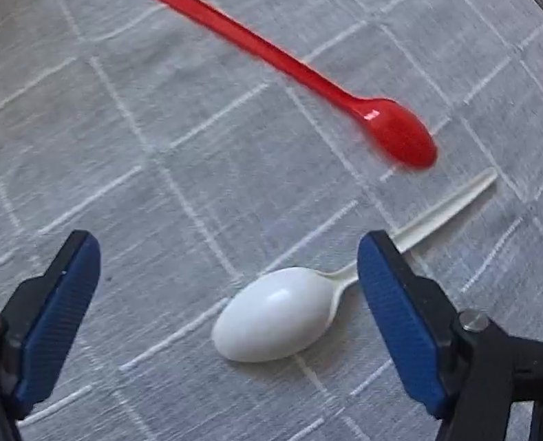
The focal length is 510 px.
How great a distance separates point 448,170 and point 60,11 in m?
0.220

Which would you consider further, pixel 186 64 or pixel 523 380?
pixel 186 64

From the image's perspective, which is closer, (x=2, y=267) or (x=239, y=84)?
(x=2, y=267)

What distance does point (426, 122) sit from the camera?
0.672 feet

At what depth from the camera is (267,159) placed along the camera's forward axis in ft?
0.622

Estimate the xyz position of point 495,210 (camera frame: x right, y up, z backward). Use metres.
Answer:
(0.117, 0.000, -0.201)

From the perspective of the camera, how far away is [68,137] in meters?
0.177

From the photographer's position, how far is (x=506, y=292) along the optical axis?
0.194 m

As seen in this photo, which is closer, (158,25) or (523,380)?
(523,380)

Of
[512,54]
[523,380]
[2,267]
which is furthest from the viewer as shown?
[512,54]

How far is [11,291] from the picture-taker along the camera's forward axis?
0.161 metres

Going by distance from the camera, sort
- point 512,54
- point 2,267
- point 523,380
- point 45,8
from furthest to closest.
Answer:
point 512,54
point 45,8
point 2,267
point 523,380

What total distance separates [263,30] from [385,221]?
0.368 ft

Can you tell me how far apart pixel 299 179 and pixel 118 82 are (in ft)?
0.318

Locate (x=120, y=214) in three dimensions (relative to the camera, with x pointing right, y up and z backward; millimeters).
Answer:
(-64, 1, -175)

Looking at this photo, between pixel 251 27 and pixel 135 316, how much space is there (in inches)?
5.88

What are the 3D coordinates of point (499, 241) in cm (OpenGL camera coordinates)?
(11.7, -1.6, -19.9)

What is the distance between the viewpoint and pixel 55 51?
18.3 centimetres

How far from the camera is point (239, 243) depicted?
0.181 metres

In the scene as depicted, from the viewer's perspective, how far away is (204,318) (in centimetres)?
17.4

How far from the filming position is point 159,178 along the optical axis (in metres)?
0.181

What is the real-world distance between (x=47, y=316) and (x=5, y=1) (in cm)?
20.9

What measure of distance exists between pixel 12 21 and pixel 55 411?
0.657ft
